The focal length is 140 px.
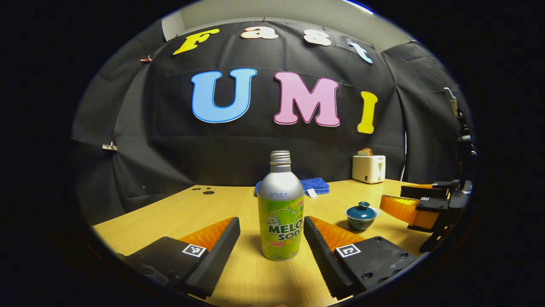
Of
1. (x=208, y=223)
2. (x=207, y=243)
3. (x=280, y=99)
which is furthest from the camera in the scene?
(x=280, y=99)

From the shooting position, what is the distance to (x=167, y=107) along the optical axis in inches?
19.83

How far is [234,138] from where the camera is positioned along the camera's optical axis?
1.918 feet

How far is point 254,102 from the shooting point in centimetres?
56.1

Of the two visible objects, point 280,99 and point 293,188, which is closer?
point 293,188

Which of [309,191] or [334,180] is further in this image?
[334,180]

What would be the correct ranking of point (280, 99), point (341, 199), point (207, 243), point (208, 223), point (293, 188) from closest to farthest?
point (207, 243) < point (293, 188) < point (208, 223) < point (341, 199) < point (280, 99)

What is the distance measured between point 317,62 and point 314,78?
5.61 inches

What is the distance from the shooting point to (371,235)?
0.612 ft

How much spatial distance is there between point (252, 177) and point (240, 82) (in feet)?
1.68

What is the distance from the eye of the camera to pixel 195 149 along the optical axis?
0.57 m

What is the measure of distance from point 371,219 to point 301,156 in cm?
46.9

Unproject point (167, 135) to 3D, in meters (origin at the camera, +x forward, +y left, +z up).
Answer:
(0.534, 0.530, 0.110)

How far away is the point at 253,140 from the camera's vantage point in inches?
23.45

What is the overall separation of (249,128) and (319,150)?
14.05 inches

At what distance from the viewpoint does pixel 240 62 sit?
510 mm

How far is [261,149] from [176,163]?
44.4cm

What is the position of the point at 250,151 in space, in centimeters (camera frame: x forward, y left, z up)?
(60.4, 9.4, 1.8)

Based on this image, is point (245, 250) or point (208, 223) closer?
point (245, 250)

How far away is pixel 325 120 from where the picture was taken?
0.60m

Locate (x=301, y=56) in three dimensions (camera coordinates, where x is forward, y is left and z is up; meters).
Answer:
(0.530, -0.158, 0.589)

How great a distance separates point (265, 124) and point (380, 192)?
0.63 metres

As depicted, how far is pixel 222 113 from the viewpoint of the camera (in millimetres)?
551
